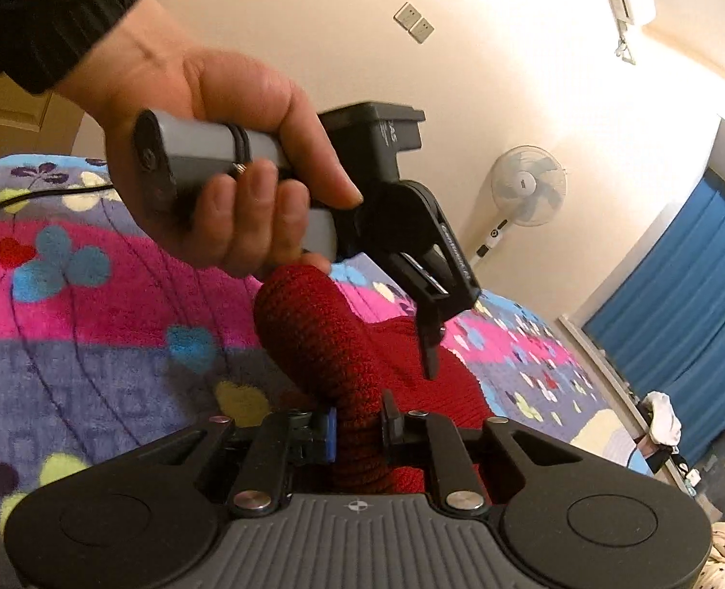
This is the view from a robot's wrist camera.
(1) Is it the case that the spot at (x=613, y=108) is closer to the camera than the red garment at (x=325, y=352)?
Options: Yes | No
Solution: No
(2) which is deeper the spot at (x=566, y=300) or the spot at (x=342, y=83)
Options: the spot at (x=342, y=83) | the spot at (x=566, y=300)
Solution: the spot at (x=566, y=300)
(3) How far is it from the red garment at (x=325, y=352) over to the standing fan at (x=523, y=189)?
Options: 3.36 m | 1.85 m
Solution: 1.85 m
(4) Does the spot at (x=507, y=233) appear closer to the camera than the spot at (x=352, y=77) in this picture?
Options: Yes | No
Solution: No
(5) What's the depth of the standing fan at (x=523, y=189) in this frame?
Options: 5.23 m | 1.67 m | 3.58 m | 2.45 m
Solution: 1.67 m
